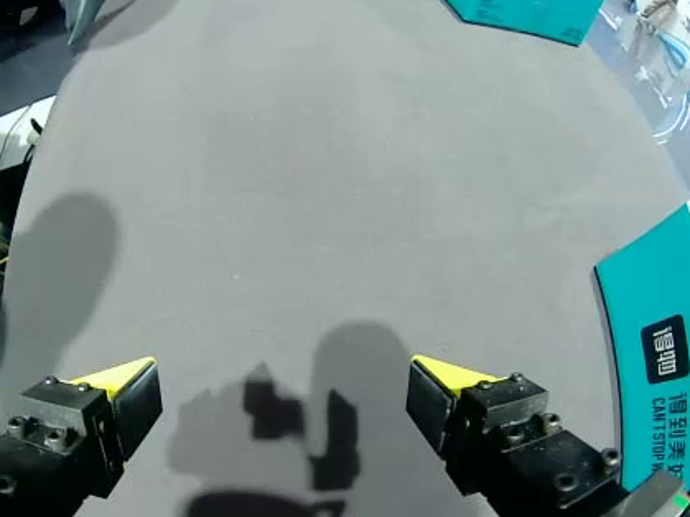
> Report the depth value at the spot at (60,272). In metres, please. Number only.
0.241
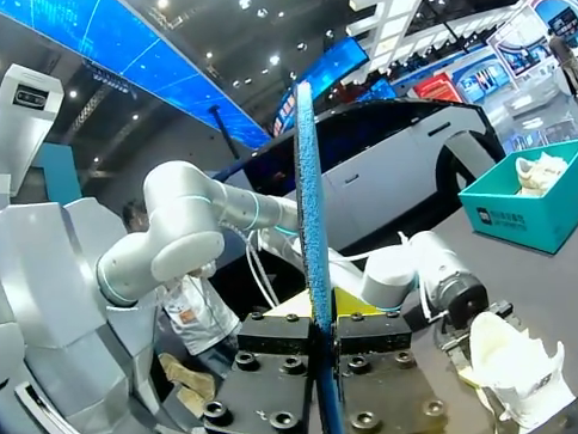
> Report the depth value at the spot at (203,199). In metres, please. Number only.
0.423
